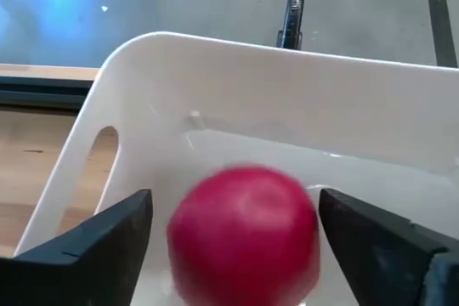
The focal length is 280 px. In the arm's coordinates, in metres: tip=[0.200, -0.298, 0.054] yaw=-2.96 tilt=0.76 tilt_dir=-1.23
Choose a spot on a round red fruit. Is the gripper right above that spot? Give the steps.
Round red fruit: at (245, 234)
Going straight down, the gripper lands at: (241, 200)
Offset right in the picture ≈ 0.002 m
Offset up in the picture ≈ -0.014 m
Picture right, in the arm's axes = (cos(yaw), sin(yaw)) = (cos(-2.96), sin(-2.96)) = (-0.984, -0.181)
Picture up, in the arm's axes = (-sin(yaw), cos(yaw)) = (0.181, -0.984)
Move = offset right * picture right + offset up * picture up = 0.002 * (-0.984, -0.181) + (-0.014) * (0.181, -0.984) = (-0.005, 0.013) m
Goal = tip + move = (0.200, -0.298) + (-0.005, 0.013) = (0.195, -0.285) m
Distance to move = sqrt((-0.005)^2 + 0.013^2) = 0.014 m
Lined up (within 0.02 m)? 0.014 < 0.02, so yes
